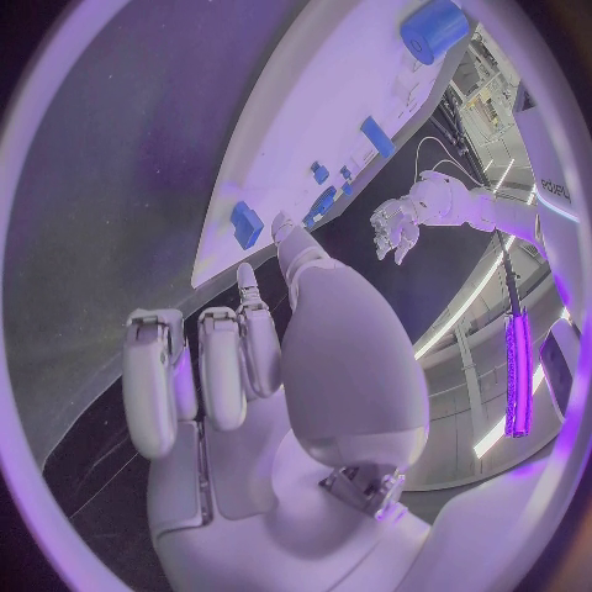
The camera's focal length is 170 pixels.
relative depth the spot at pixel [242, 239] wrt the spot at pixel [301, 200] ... -10.6 centimeters.
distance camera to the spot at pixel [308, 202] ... 26.1 centimeters.
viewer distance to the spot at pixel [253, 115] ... 6.5 centimeters.
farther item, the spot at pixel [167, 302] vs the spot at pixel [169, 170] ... The spot at pixel [167, 302].
